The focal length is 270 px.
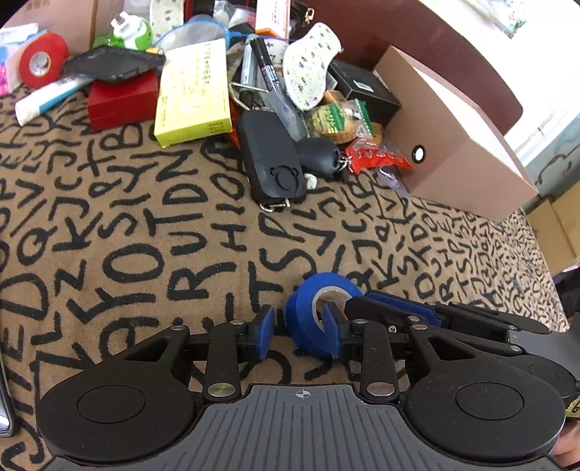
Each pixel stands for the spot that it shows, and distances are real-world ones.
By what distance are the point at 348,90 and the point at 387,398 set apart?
34.2cm

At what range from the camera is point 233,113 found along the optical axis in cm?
22.1

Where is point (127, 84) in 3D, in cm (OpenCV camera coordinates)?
(-16.0, -14.9, 17.8)

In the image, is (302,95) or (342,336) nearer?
(342,336)

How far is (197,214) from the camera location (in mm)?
189

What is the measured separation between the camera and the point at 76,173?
157 millimetres

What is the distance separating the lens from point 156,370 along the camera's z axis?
0.208 feet

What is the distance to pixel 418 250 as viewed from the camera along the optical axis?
279mm

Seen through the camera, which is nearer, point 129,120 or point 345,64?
point 129,120

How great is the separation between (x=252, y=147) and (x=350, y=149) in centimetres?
12.3

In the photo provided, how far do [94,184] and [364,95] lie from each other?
0.323m

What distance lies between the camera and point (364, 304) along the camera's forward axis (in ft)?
0.491

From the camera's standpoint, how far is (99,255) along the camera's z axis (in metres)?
0.141

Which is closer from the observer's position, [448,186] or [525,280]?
[448,186]

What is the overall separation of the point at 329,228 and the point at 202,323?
0.440 ft

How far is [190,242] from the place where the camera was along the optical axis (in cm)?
17.4

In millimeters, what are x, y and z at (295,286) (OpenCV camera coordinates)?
(-3, 29, 191)
